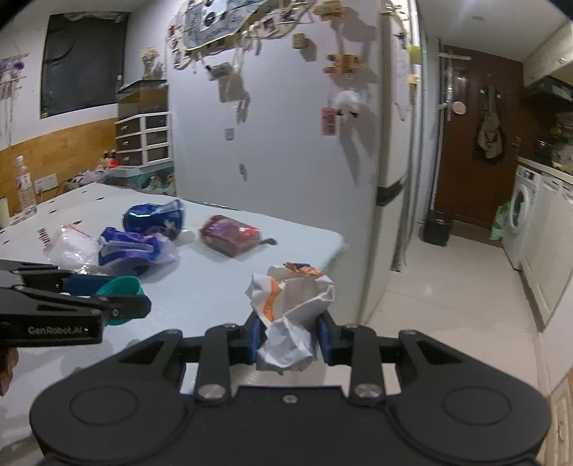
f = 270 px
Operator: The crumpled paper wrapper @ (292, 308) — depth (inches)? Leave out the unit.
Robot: 4.9
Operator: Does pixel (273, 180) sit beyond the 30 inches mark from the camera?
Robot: Yes
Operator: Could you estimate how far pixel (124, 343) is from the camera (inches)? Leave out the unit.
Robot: 8.2
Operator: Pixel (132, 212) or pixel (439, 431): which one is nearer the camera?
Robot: pixel (439, 431)
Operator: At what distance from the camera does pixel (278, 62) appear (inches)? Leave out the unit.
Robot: 33.8
